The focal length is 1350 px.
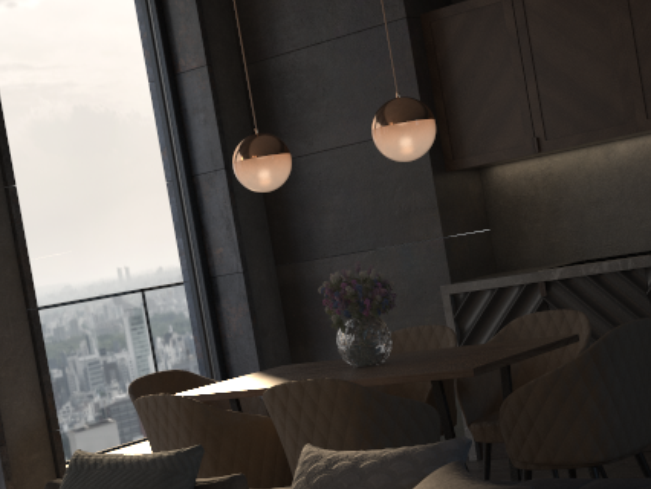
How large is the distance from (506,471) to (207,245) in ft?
7.46

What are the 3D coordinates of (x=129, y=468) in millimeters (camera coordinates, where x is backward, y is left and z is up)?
(-3666, 539, -614)

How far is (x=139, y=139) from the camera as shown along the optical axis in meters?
7.66

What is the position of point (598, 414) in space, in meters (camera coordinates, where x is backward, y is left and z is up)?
(-4.42, -0.89, -0.56)

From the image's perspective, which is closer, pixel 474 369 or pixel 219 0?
pixel 474 369

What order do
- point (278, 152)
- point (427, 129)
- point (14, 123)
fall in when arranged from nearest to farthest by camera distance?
point (427, 129) < point (278, 152) < point (14, 123)

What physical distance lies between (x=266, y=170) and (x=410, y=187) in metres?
2.14

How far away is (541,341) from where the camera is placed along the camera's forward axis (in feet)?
16.5

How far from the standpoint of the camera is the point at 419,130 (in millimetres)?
4944

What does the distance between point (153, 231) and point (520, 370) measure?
8.98ft

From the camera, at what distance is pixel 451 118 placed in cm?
735

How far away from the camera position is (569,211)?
24.2 ft

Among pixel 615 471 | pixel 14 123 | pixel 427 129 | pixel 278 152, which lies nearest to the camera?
pixel 427 129

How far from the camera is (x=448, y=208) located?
737cm

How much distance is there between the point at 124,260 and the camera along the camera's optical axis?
743cm

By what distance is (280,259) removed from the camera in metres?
7.99

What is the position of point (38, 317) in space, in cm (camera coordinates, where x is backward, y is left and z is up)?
(-652, 139, -35)

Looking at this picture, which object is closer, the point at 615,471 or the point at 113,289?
the point at 615,471

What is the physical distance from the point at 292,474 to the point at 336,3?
3.70 m

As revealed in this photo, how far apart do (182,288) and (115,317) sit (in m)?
0.57

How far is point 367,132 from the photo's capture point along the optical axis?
24.7 ft

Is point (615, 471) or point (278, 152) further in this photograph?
point (615, 471)

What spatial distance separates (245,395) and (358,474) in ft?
6.10
